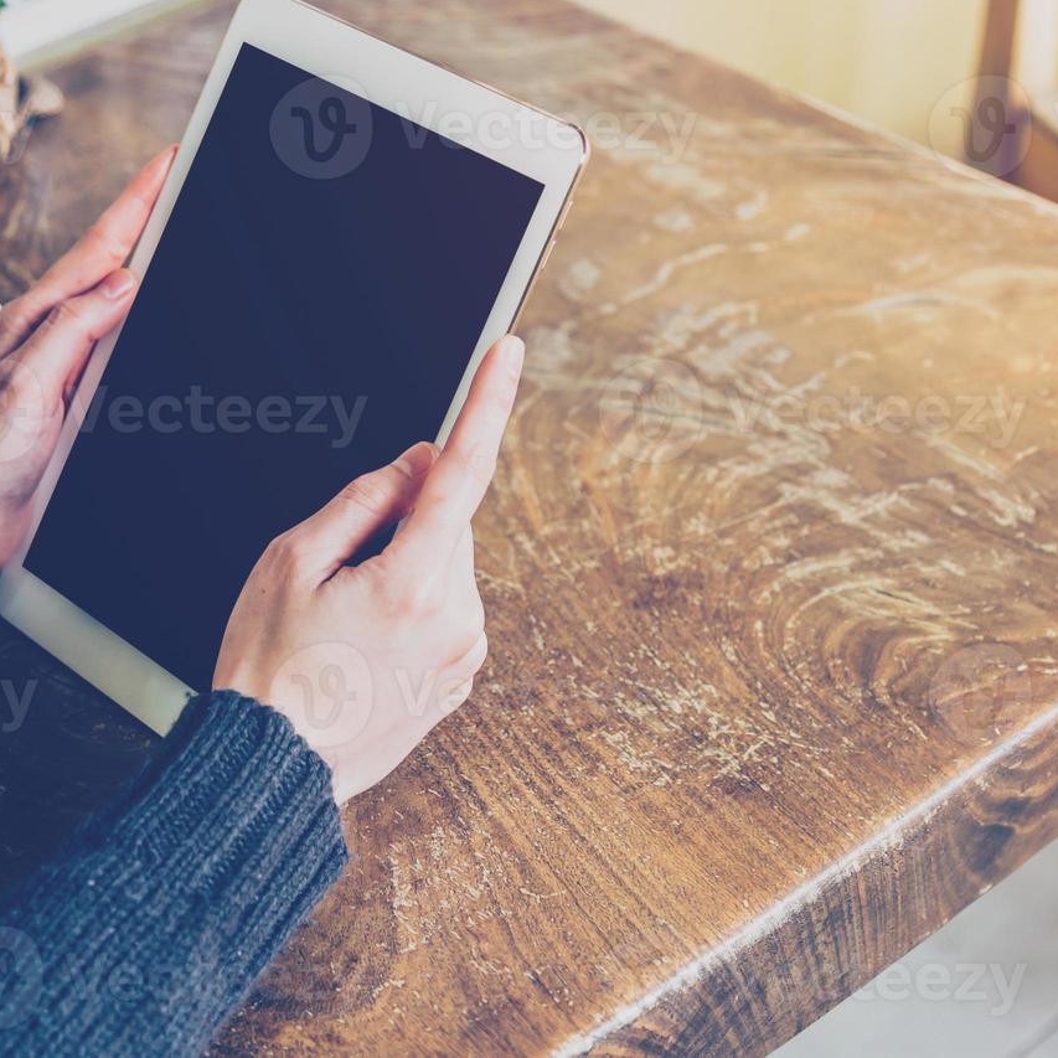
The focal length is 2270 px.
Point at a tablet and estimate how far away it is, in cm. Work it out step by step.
Position in the image: (282, 331)
Edges: (73, 665), (440, 68)
Size in the image = sqrt((440 - 73)**2 + (665 - 68)**2) = 701 px
True size ~ 24.0 cm
Distance = focal length * true size / size in the image = 2270 * 24.0 / 701 = 77.7 cm
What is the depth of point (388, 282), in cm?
76.3
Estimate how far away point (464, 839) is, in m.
0.727
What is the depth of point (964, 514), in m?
0.832
